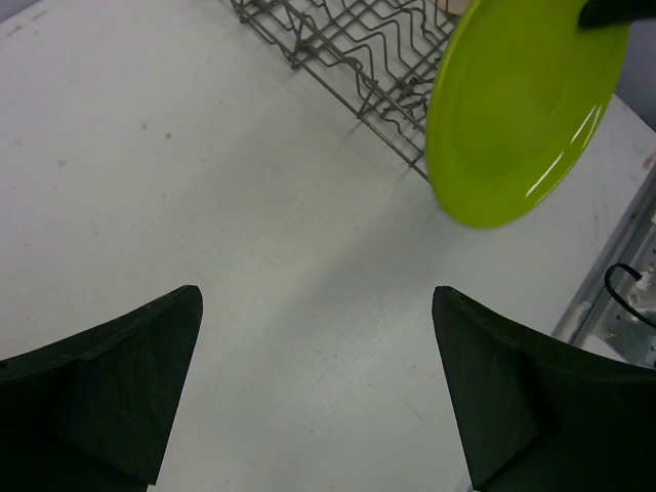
Would you say the lime green plate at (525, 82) is left or right of the gripper? Answer: Right
How much does the wrist need to advance for the fingertips to be even with the lime green plate in cm? Answer: 14.5 cm
